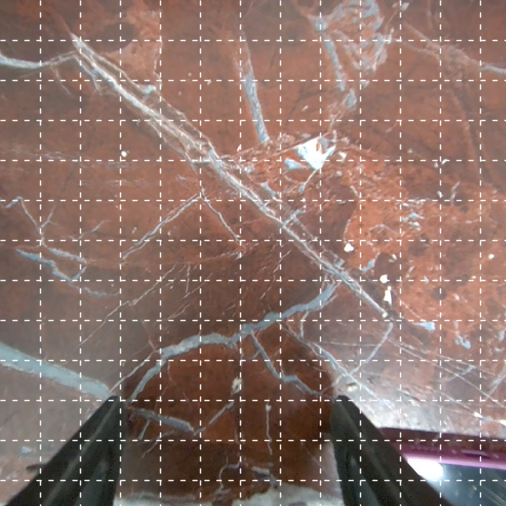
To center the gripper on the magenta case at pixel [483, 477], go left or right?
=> Aligning the TCP with the magenta case at pixel [483, 477] requires a shift to the right.
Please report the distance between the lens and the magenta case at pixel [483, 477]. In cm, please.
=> Looking through the camera, the magenta case at pixel [483, 477] is about 9.1 cm away.
